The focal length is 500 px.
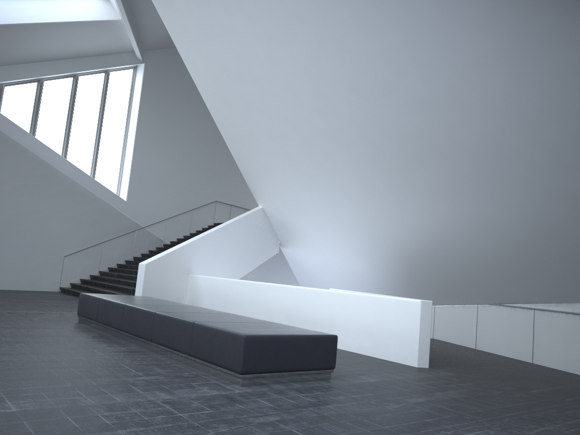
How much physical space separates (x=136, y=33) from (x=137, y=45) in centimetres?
58

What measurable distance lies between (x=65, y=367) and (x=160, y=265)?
7.75 meters

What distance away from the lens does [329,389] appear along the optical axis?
585 cm

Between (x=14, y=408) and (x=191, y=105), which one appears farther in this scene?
(x=191, y=105)

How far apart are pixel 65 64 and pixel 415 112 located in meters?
14.3

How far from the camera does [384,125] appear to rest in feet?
32.2

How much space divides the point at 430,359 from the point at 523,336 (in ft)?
8.57

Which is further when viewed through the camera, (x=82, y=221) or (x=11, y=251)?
(x=82, y=221)

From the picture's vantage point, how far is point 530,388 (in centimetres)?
725

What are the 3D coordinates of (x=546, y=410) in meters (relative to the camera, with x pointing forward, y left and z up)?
(5.82, -2.97, -2.24)

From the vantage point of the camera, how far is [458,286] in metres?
12.1

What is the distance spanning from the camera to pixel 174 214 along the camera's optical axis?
2244 centimetres

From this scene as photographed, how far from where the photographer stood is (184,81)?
900 inches

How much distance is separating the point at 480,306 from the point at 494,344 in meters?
0.98

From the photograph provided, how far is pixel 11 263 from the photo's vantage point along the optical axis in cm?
1661

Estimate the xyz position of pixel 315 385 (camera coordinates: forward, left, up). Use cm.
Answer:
(603, -31, -202)

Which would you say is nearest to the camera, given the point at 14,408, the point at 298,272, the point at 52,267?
the point at 14,408

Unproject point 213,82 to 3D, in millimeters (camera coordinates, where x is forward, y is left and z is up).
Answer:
(13870, 2104, 3730)

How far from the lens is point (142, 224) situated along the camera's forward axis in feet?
68.9

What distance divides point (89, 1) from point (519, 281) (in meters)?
16.1

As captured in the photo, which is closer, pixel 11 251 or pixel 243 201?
pixel 11 251

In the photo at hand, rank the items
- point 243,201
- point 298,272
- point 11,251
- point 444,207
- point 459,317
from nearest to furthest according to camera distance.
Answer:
point 444,207
point 459,317
point 11,251
point 298,272
point 243,201

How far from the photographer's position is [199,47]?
13.0m
